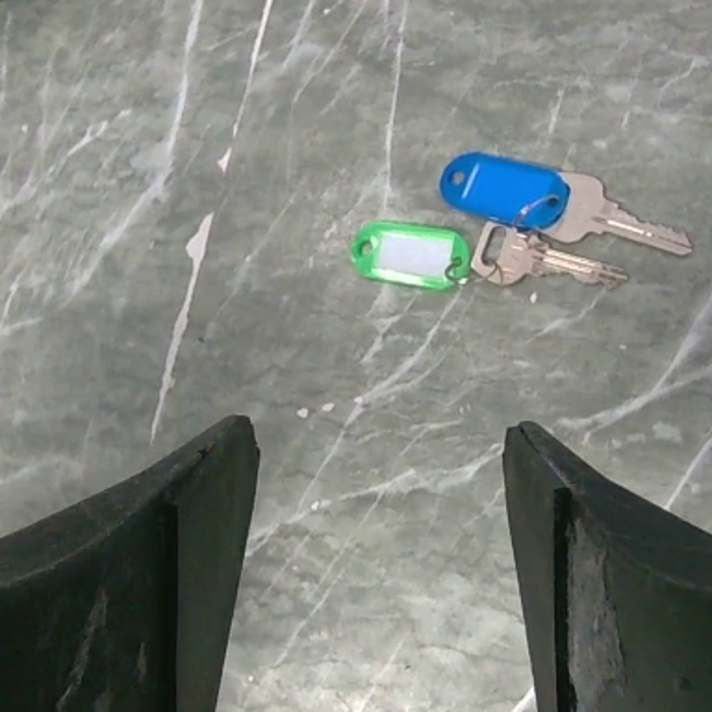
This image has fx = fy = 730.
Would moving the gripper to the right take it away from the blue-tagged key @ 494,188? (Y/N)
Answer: N.
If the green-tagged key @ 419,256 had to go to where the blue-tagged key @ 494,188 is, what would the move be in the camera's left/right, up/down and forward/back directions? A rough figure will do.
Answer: 1 inch to the right, 1 inch up, 0 inches back.
